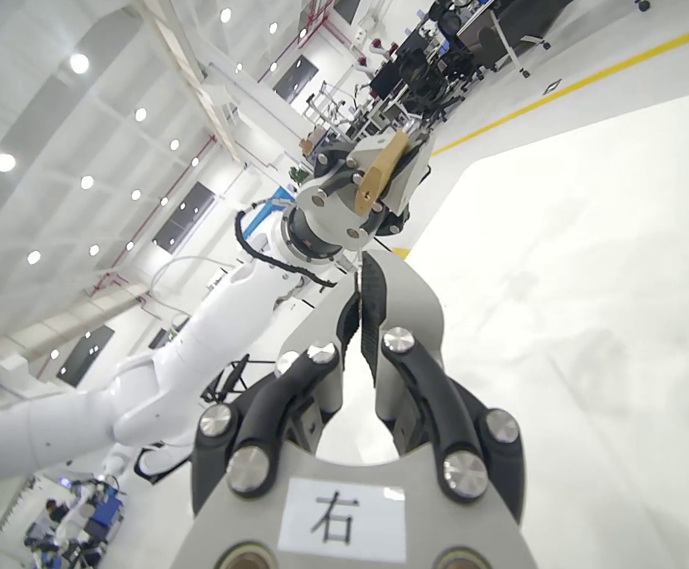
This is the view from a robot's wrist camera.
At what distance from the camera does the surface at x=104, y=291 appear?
approx. 20.3 ft

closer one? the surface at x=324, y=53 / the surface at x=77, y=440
the surface at x=77, y=440

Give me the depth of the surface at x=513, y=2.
approx. 7.9 ft

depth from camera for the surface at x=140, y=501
approx. 13.9 ft

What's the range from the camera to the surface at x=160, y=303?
approx. 21.2 ft

